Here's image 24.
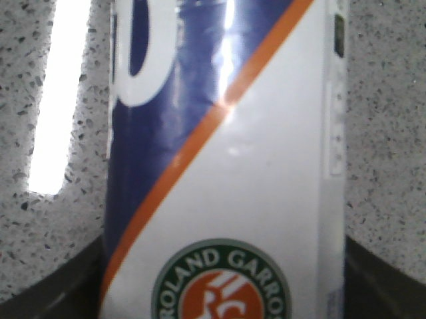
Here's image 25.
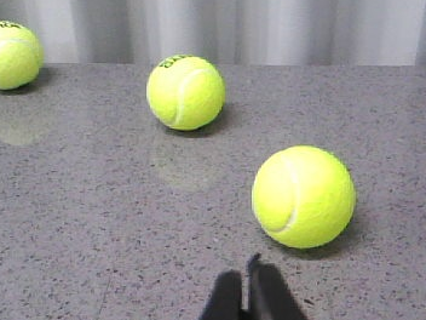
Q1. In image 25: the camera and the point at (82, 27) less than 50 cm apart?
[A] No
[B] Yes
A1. [A]

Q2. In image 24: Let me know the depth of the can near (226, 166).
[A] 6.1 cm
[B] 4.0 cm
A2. [A]

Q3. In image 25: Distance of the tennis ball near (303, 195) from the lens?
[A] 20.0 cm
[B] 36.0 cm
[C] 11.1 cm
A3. [B]

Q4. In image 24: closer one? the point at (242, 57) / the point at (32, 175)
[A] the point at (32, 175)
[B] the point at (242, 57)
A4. [B]

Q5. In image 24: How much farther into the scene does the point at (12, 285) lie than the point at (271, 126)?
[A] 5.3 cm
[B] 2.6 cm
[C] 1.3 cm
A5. [A]

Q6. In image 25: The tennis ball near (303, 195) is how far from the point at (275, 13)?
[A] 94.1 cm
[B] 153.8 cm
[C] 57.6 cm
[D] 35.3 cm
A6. [D]

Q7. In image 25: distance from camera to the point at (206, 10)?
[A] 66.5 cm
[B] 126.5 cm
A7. [A]

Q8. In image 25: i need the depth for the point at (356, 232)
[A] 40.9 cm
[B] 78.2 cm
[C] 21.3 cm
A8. [A]

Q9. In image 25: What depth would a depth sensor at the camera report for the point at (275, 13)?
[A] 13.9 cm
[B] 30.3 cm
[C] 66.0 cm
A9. [C]

